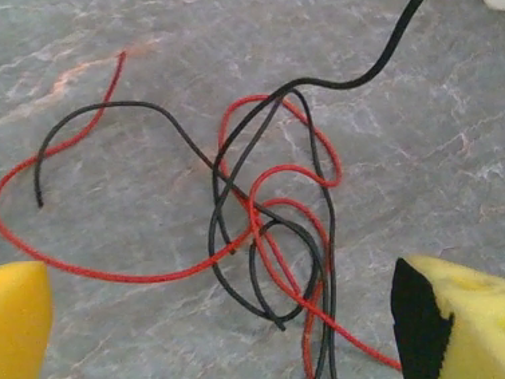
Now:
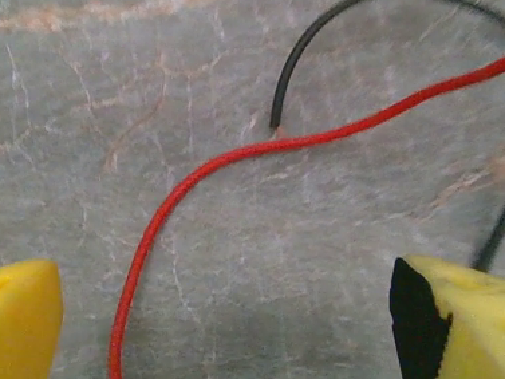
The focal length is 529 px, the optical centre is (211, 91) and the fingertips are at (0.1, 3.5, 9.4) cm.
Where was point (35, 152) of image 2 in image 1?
out of view
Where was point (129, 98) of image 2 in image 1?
[10, 166]
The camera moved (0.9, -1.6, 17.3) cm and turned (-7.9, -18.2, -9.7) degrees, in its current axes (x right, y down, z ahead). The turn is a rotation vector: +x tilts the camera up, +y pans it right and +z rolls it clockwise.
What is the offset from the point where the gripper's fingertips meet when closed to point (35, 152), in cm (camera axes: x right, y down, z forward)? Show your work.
In image 1: out of view, so can't triangulate
Estimated depth ≈ 16.8 cm
Right of the camera = (x − centre x) × depth ÷ focal length = (35 − 211) × 16.8 ÷ 529 = -5.6 cm
Down from the camera = (y − centre y) × depth ÷ focal length = (152 − 91) × 16.8 ÷ 529 = 1.9 cm
Offset = (right, down, depth) − fingertips = (-5.6, 1.9, 16.8) − (0.1, 3.5, 9.4) = (-5.7, -1.6, 7.4) cm
Between the fingers? no
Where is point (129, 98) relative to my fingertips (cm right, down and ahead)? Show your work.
In image 1: (10, 166)
Lens distortion: small
With the camera's turn undone = (10, 166) rotated by (7.9, 18.2, 9.7) degrees = (184, 71)
Disparity in x = 184 − 129 = 55 px
Pixels from centre = 184 − 211 = -27 px
Depth = (focal length × move right − pixels from centre × move ahead) ÷ disparity = (529 × 0.9 − (-27) × 17.3) ÷ 55 = (476.1 − (-467.1)) ÷ 55 = 943.2 ÷ 55 = 17.1 cm
Right of the camera = (x − centre x) × depth ÷ focal length = (129 − 211) × 17.1 ÷ 529 = -2.7 cm
Down from the camera = (y − centre y) × depth ÷ focal length = (98 − 91) × 17.1 ÷ 529 = 0.2 cm
Offset = (right, down, depth) − fingertips = (-2.7, 0.2, 17.1) − (0.1, 3.5, 9.4) = (-2.8, -3.3, 7.7) cm
Between the fingers? no
